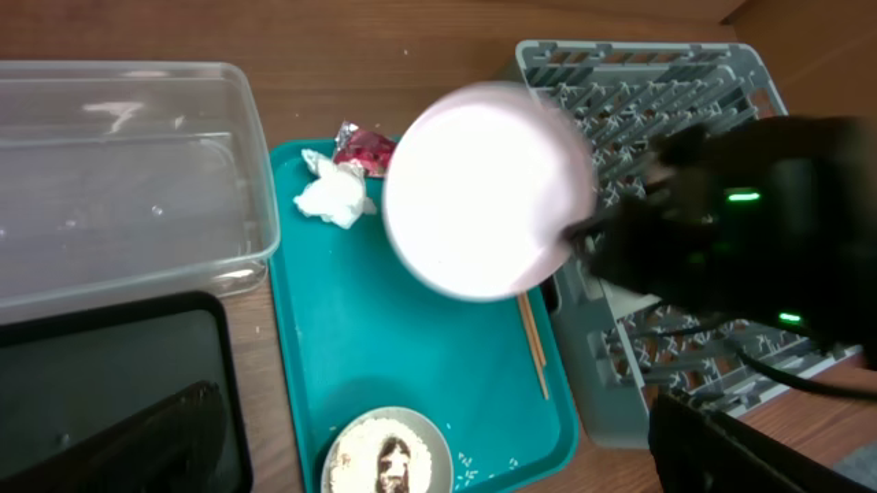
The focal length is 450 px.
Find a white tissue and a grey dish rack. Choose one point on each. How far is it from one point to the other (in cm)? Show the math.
White tissue: at (333, 199), depth ≈ 47.1 cm
Grey dish rack: at (637, 89), depth ≈ 70.4 cm
Difference across the image ≈ 47.2 cm
Depth difference = 70.4 - 47.1 = 23.3 cm
Distance = √(difference across the image² + depth difference²) = √(47.2² + 23.3²) = 52.6 cm
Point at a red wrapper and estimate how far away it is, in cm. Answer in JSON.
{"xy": [363, 145], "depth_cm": 49.8}
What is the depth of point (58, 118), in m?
0.394
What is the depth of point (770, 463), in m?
0.063
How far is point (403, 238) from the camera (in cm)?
38.0
